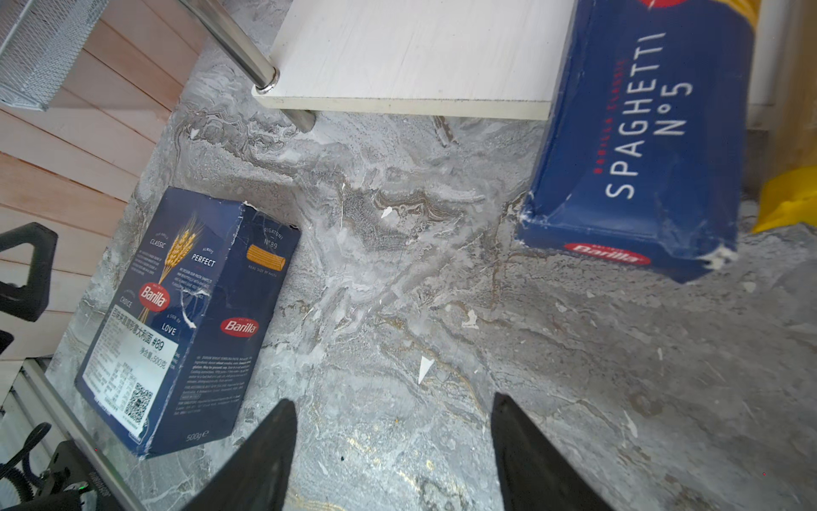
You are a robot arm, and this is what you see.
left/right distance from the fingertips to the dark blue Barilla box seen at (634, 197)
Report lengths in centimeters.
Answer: Approximately 9.1 centimeters right.
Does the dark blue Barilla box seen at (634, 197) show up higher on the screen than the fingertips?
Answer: Yes.
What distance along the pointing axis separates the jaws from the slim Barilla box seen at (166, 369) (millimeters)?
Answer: I'd say 97 millimeters.
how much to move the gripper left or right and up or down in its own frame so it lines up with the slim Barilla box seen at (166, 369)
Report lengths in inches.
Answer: It's 7.0 inches left and 3.5 inches down.
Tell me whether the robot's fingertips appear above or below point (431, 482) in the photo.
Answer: The robot's fingertips appear above point (431, 482) in the photo.
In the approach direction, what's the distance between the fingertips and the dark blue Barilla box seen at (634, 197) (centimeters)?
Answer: 4.3 centimeters from the fingertips.
